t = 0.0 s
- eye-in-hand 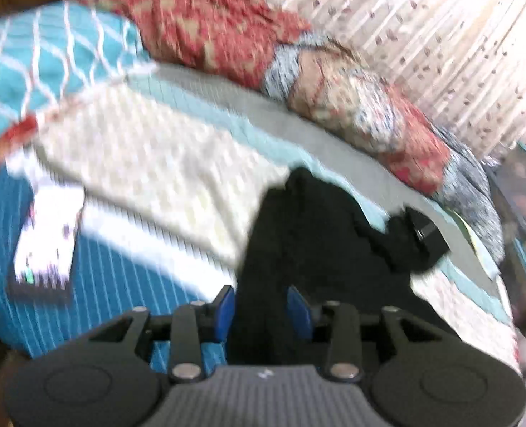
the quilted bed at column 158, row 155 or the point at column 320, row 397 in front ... the point at column 320, row 397
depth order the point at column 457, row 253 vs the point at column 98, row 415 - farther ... the point at column 457, row 253
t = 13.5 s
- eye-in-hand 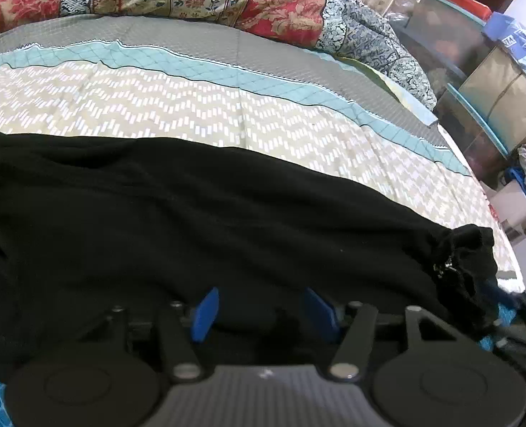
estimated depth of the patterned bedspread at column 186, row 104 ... 31 centimetres
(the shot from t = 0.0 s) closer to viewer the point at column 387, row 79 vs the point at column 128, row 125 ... the point at column 128, row 125
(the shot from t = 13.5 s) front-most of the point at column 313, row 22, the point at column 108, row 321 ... the point at column 108, row 321
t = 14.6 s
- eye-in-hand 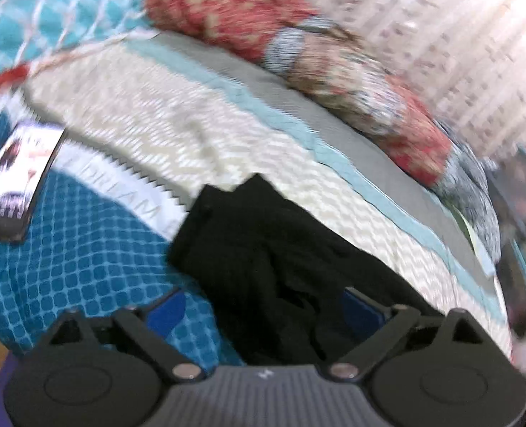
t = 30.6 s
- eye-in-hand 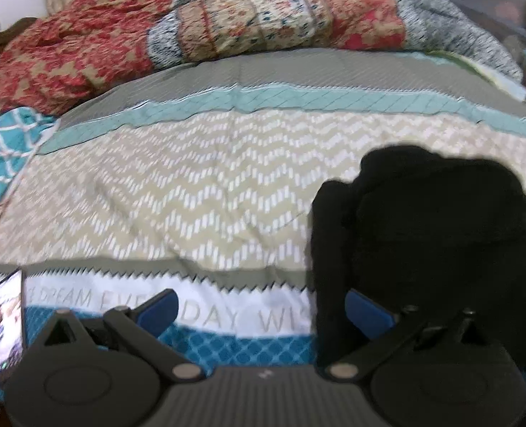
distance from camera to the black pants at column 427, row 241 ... 14 centimetres
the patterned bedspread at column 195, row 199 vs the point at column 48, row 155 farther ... the point at column 48, row 155
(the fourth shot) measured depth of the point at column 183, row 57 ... 54 centimetres
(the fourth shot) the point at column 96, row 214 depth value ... 28 centimetres
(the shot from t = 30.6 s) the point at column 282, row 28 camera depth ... 52 centimetres
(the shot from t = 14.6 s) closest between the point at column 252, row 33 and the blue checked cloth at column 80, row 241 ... the blue checked cloth at column 80, row 241
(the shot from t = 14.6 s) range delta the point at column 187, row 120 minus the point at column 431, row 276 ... -12 centimetres
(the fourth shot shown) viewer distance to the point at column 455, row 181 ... 14 centimetres
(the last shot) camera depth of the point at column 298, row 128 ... 36 centimetres
